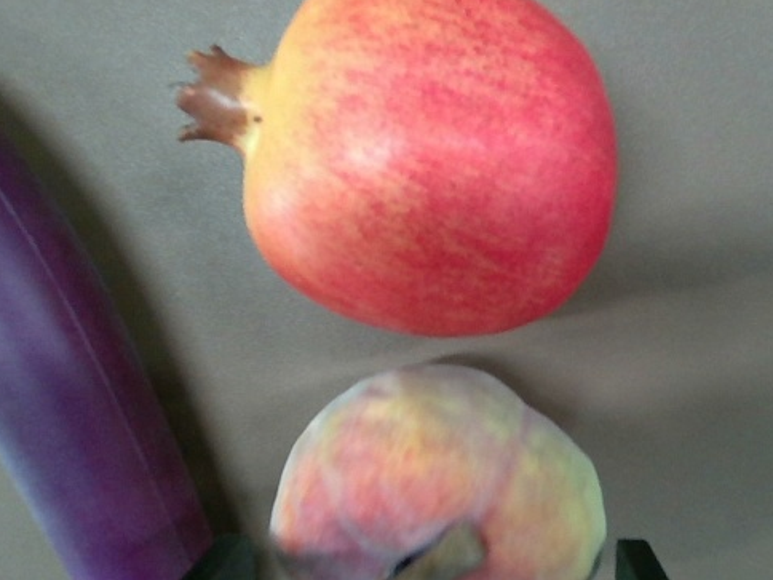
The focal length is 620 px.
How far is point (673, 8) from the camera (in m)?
0.16
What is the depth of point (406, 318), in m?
0.12
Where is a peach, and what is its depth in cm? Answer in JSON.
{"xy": [438, 548], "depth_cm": 13.0}
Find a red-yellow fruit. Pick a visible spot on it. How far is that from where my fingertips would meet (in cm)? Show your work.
Where the fingertips would meet: at (439, 553), depth ≈ 16.4 cm
Red-yellow fruit: at (428, 144), depth ≈ 10.0 cm
Forward = object depth - fingertip depth = 10.0 - 16.4 = -6.4 cm
Right of the fingertips ≈ 0.3 cm
Down from the fingertips ≈ -8.9 cm
Straight-line distance = √(forward² + right² + down²) = √((-6.4)² + 0.3² + (-8.9)²) = 11.0 cm
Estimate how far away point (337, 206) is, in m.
0.10
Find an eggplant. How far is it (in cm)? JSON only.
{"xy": [61, 406], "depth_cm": 15.6}
